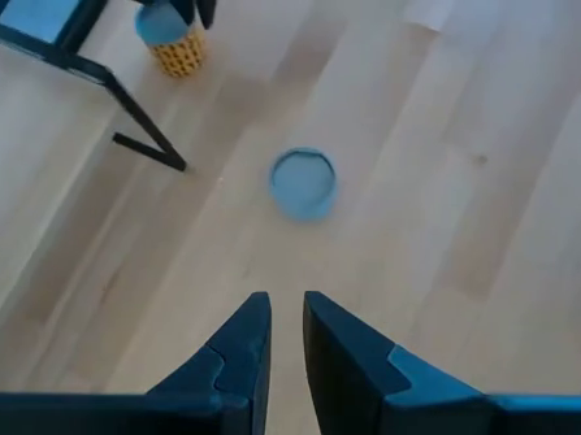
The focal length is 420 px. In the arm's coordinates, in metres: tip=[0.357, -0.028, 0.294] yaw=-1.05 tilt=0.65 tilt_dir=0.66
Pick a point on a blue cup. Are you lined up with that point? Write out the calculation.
Blue cup: at (302, 185)
Spot straight below the gripper: (289, 352)
Gap right in the image ~ 0.017 m
Gap up in the image ~ 0.154 m
Image right, in the arm's axes = (cos(yaw), sin(yaw)) = (cos(-1.05), sin(-1.05)) = (0.498, -0.867)
Image up, in the arm's axes = (-sin(yaw), cos(yaw)) = (0.867, 0.498)
Move = gap right * image right + gap up * image up = 0.017 * (0.498, -0.867) + 0.154 * (0.867, 0.498) = (0.142, 0.062) m
New position = tip + move = (0.357, -0.028) + (0.142, 0.062) = (0.499, 0.034) m
Length of the move = sqrt(0.142**2 + 0.062**2) = 0.155 m
Lined up (within 0.02 m)? 0.155 >= 0.02, so no
